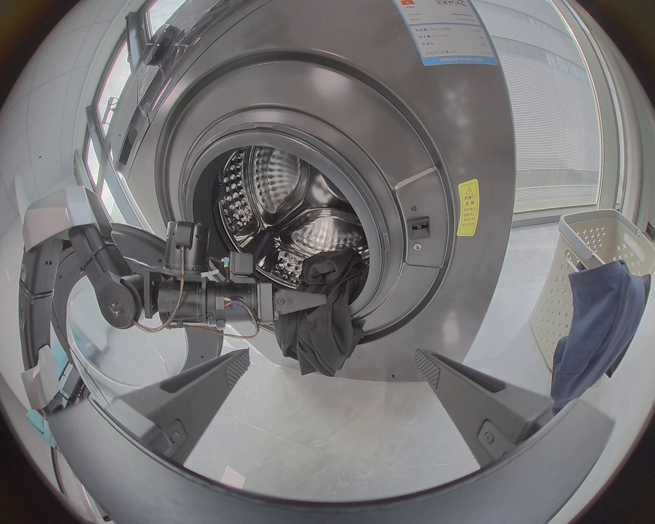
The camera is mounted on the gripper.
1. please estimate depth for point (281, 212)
541 millimeters
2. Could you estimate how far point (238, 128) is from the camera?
141 millimeters
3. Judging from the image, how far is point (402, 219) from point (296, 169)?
371 millimeters
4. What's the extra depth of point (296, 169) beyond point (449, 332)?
195 millimeters
